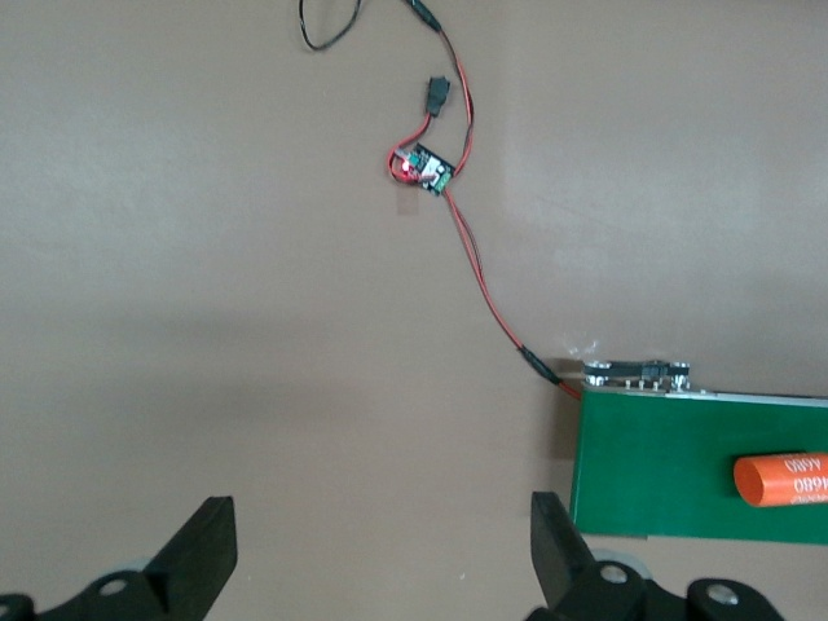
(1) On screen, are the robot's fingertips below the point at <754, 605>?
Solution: no
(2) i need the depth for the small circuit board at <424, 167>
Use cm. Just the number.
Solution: 52
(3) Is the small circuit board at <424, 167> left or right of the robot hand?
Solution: right
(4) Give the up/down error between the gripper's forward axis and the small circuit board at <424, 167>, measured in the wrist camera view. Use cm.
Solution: up by 19
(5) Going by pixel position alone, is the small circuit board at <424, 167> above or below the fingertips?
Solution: above
